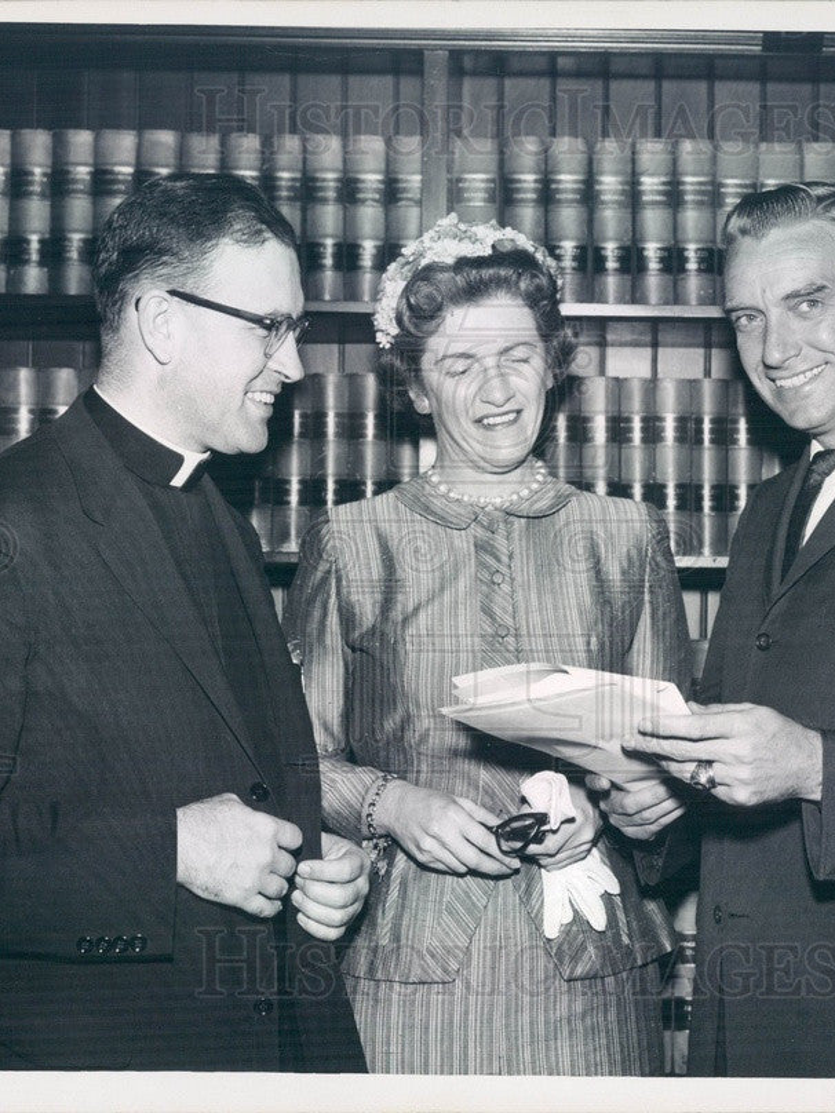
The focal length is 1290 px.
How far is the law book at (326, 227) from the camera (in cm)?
232.6
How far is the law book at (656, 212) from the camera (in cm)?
234.2
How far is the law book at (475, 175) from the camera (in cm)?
232.2
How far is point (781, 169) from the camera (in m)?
2.322
